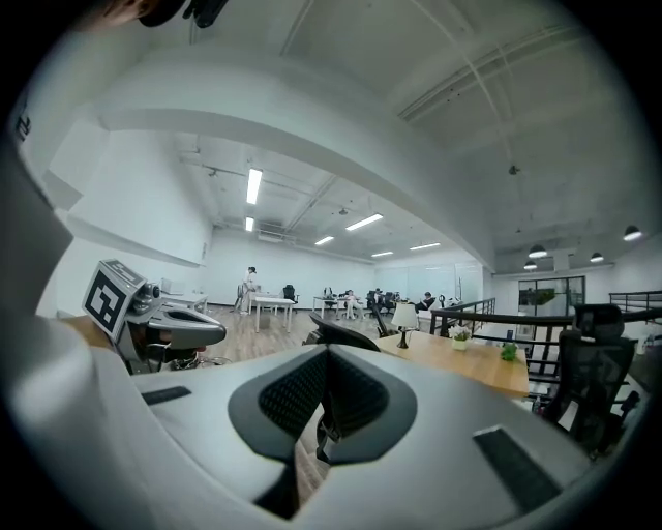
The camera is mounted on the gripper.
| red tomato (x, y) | Not in view |
